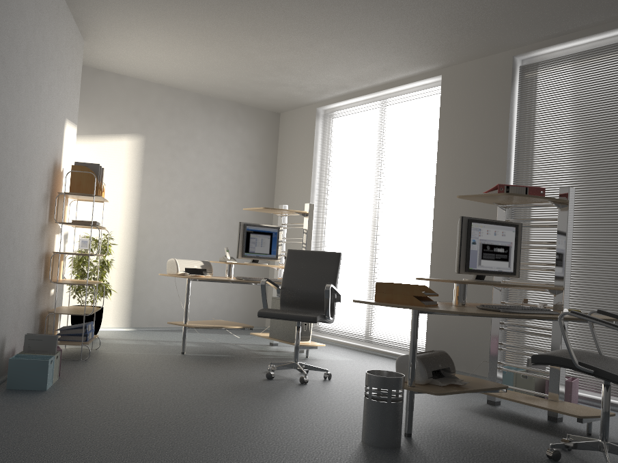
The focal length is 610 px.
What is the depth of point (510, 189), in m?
4.12
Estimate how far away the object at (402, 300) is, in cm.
360.4
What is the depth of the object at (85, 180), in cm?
529.0
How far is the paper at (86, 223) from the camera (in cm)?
543.7
